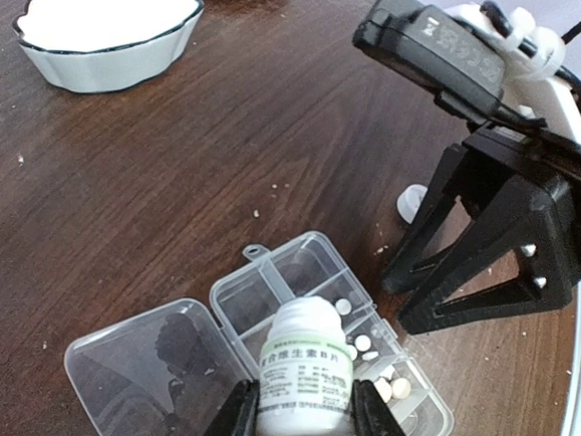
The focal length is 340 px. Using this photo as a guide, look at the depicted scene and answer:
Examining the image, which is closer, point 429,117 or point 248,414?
point 248,414

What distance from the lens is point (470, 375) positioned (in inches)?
6.63

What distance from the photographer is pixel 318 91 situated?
0.25 m

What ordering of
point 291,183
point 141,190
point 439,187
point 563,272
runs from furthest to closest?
point 291,183 → point 141,190 → point 439,187 → point 563,272

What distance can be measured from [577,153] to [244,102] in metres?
0.20

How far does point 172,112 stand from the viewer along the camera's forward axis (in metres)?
0.20

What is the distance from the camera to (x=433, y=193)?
153 millimetres

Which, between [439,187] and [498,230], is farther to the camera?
[439,187]

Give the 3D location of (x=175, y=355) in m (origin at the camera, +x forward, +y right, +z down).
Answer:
(0.138, -0.052, 0.061)

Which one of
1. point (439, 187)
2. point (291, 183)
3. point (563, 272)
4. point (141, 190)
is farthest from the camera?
point (291, 183)

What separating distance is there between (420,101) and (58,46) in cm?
29.2

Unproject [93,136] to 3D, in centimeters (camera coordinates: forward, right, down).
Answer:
(18.1, -12.1, -5.0)

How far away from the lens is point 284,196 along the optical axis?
0.20 m

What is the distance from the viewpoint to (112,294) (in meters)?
0.14

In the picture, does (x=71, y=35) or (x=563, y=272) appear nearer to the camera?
(x=563, y=272)

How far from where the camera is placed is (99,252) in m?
0.15

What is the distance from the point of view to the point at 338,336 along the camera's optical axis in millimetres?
96

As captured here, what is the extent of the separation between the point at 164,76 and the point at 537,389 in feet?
1.15

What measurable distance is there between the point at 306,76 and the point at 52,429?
282 millimetres

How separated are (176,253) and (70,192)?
7.2 centimetres

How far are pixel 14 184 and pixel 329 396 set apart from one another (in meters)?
0.20

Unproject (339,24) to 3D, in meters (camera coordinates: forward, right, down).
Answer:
(0.320, 0.051, -0.207)

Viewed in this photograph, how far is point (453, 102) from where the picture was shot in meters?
0.10
